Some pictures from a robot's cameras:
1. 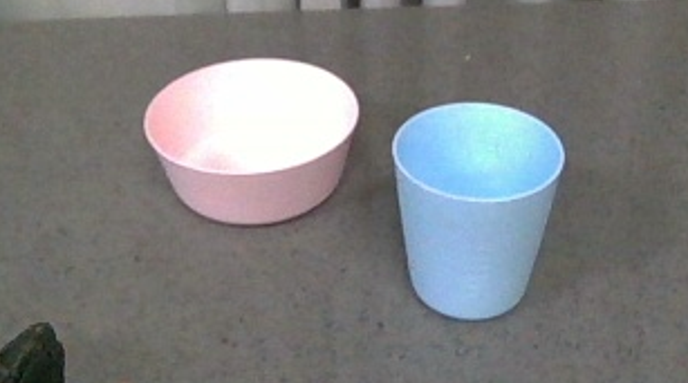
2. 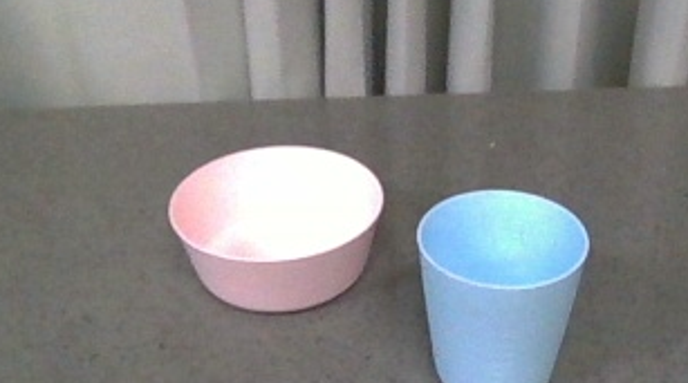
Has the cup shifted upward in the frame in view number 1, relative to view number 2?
Yes.
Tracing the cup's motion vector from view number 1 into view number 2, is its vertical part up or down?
Down.
